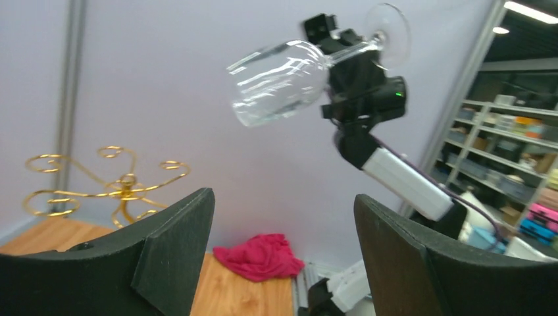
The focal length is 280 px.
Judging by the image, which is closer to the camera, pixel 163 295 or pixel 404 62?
pixel 163 295

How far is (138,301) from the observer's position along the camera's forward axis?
0.245 ft

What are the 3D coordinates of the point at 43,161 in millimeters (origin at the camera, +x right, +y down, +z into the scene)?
(-645, 2, 750)

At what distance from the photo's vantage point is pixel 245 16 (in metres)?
0.722

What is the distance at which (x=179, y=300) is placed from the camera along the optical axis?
0.104 metres

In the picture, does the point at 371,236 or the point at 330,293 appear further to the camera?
the point at 330,293

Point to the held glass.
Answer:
(279,79)

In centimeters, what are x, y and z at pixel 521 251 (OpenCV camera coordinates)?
(263.3, 100.8, 311.2)

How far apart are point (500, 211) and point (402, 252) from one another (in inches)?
194.28

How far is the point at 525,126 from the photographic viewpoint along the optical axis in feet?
12.990

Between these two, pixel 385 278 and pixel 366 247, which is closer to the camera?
pixel 385 278

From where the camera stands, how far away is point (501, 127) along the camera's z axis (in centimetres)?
432.7

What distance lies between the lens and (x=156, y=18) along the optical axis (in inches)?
28.22

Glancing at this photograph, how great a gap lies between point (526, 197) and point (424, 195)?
169.95 inches

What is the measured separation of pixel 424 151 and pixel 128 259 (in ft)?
2.931

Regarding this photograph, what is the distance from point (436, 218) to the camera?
50.3 centimetres

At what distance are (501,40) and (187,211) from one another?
565.4cm

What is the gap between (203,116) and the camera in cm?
79.6
